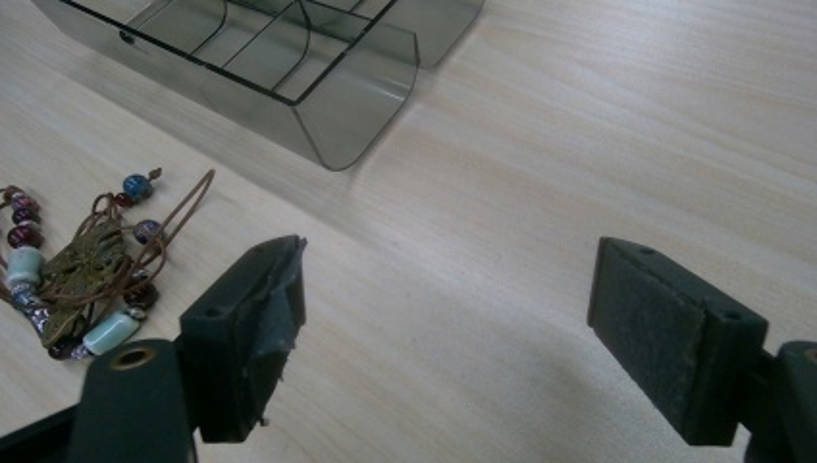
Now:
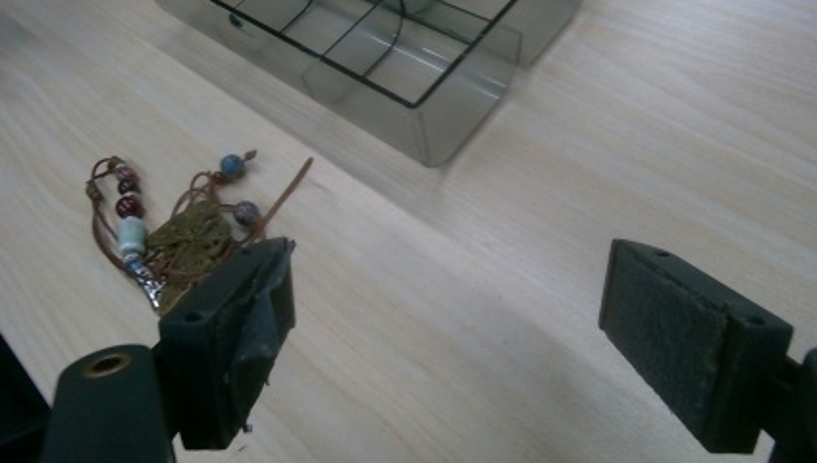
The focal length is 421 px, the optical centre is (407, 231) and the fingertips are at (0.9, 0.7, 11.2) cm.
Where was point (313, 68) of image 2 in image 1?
[210, 80]
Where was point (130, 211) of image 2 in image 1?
[24, 240]
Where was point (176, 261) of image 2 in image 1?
[67, 286]
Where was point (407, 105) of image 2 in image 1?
[288, 103]
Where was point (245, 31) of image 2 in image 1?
[140, 48]
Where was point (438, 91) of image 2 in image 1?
[320, 88]
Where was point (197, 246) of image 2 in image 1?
[89, 269]
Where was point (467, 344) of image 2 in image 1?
[374, 346]
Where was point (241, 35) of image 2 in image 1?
[139, 54]
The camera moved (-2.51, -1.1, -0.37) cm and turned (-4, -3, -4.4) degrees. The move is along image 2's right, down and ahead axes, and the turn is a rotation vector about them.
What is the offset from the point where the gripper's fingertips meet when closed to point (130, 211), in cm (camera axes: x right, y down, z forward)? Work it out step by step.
In image 1: (24, 240)
Lens distortion: small
With the camera's turn undone = (24, 240) rotated by (4, 3, 4.4) degrees = (63, 183)
Disparity in x = 63 − 130 = -67 px
Pixels from centre = 63 − 407 = -344 px
Depth = (focal length × move right − pixels from centre × move ahead) / disparity = (421 × (-2.51) − (-344) × (-0.37)) / (-67) = (-1056.71 − 127.28) / (-67) = -1183.99 / (-67) = 17.7 cm
Right of the camera ≈ -11.8 cm
Down from the camera ≈ -0.9 cm
Offset = (right, down, depth) − fingertips = (-11.8, -0.9, 17.7) − (0.9, 0.7, 11.2) = (-12.7, -1.6, 6.5) cm
Is that point where the fingertips would close? no
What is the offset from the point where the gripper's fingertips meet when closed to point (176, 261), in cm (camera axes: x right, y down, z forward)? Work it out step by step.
In image 1: (67, 286)
Lens distortion: small
With the camera's turn undone = (67, 286) rotated by (4, 3, 4.4) degrees = (101, 231)
Disparity in x = 101 − 176 = -75 px
Pixels from centre = 101 − 407 = -306 px
Depth = (focal length × move right − pixels from centre × move ahead) / disparity = (421 × (-2.51) − (-306) × (-0.37)) / (-75) = (-1056.71 − 113.22) / (-75) = -1169.93 / (-75) = 15.6 cm
Right of the camera = (x − centre x) × depth / focal length = (176 − 407) × 15.6 / 421 = -8.6 cm
Down from the camera = (y − centre y) × depth / focal length = (261 − 231) × 15.6 / 421 = 1.1 cm
Offset = (right, down, depth) − fingertips = (-8.6, 1.1, 15.6) − (0.9, 0.7, 11.2) = (-9.5, 0.4, 4.4) cm
Is that point where the fingertips would close? no
